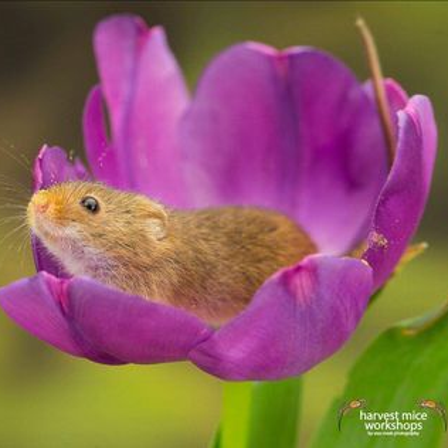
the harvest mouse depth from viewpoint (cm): 30.4
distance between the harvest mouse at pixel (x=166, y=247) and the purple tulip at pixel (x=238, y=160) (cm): 5.9
